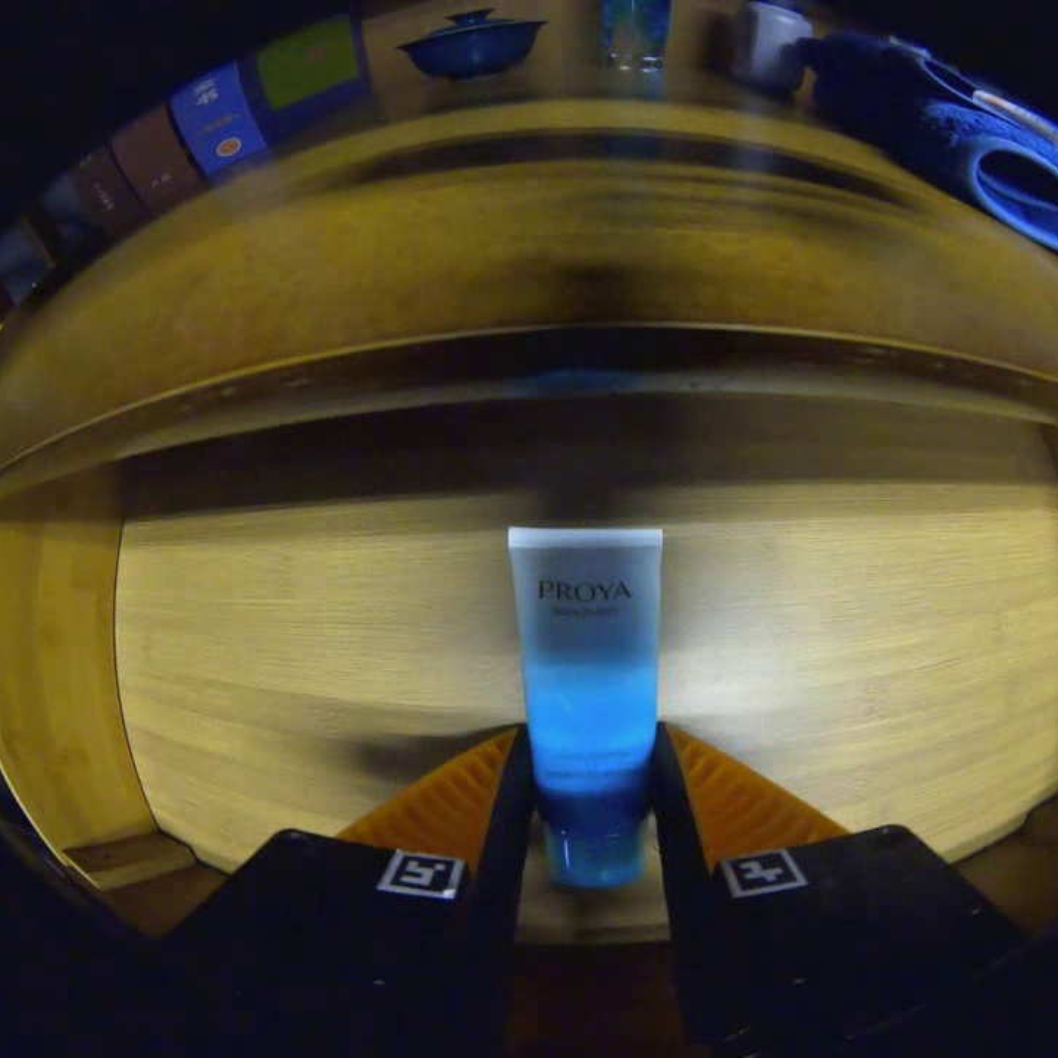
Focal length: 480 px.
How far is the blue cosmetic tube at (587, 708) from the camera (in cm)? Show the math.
True size ≈ 3.6 cm
Opposite edges: (526, 708), (657, 708)
Size in the image = 657 - 526 = 131 px
Depth = focal length × true size / size in the image = 480 × 3.6 / 131 = 13.2 cm
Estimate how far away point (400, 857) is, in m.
0.06
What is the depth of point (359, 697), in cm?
16.4
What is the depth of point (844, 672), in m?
0.16
